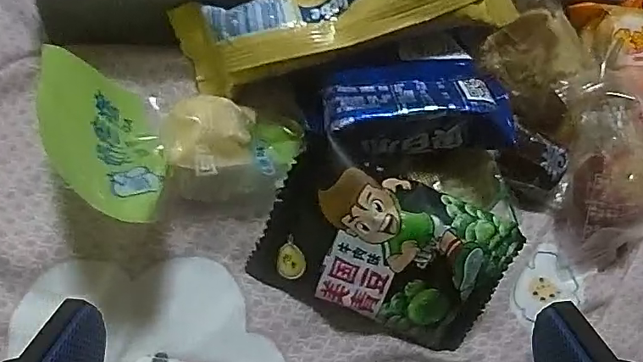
Question: the green packet located at [393, 250] broader than 9 cm
True or false?
Answer: false

Question: i need the depth for the green packet located at [393, 250]
Measure in centimetres.
Answer: The camera is 14.4 cm from the green packet located at [393, 250].

Question: What does the green packet located at [393, 250] measure lengthwise? Measure in centimetres.
Answer: It's 7.1 cm long.

